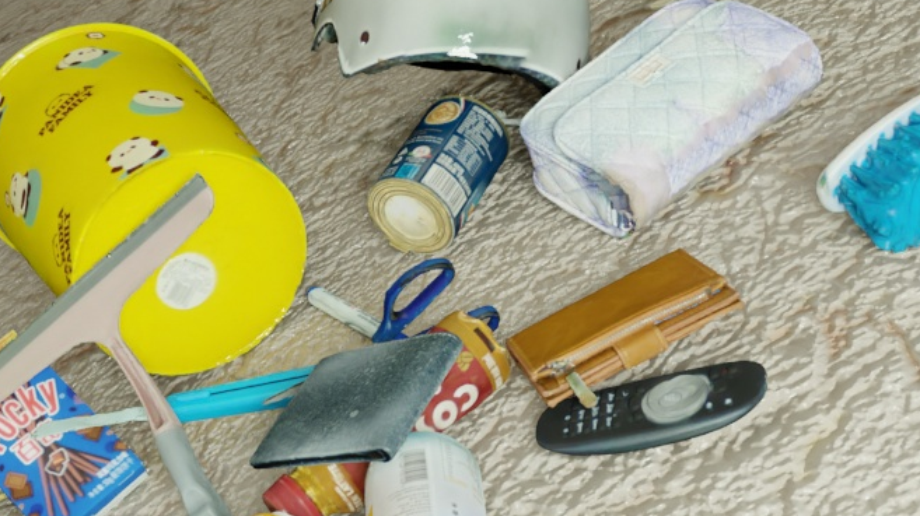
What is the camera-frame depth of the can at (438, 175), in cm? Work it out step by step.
Opposite edges: (485, 105), (392, 246)
Real size parallel to the image plane ≈ 13.2 cm
Apparent size = √((485 − 392)² + (246 − 105)²) = 169 px
Focal length ≈ 1280 px
Distance from the camera = focal length × real size ÷ apparent size = 1280 × 13.2 ÷ 169 = 100.0 cm
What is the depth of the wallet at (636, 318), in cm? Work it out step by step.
Opposite edges: (530, 383), (723, 276)
Real size parallel to the image plane ≈ 13.5 cm
Apparent size = √((723 − 530)² + (383 − 276)²) = 221 px
Distance from the camera = focal length × real size ÷ apparent size = 1280 × 13.5 ÷ 221 = 78.2 cm
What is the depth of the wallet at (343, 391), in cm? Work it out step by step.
Opposite edges: (250, 464), (462, 342)
Real size parallel to the image plane ≈ 14.6 cm
Apparent size = √((462 − 250)² + (464 − 342)²) = 245 px
Distance from the camera = focal length × real size ÷ apparent size = 1280 × 14.6 ÷ 245 = 76.3 cm
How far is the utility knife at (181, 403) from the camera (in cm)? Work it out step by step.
Opposite edges: (32, 435), (302, 381)
Real size parallel to the image plane ≈ 19.4 cm
Apparent size = √((302 − 32)² + (435 − 381)²) = 275 px
Distance from the camera = focal length × real size ÷ apparent size = 1280 × 19.4 ÷ 275 = 90.3 cm
